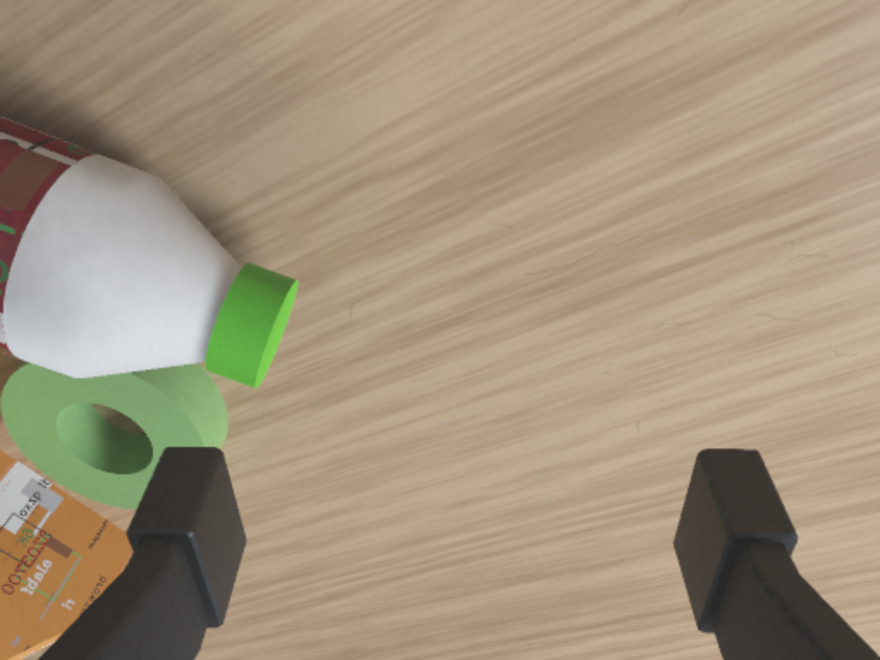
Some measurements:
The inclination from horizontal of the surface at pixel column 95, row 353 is 30 deg.
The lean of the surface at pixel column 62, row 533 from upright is 0 deg.
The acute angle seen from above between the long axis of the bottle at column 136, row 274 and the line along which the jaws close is 21 deg.
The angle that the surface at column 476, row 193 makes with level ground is 0 deg.
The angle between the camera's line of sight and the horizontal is 53 deg.
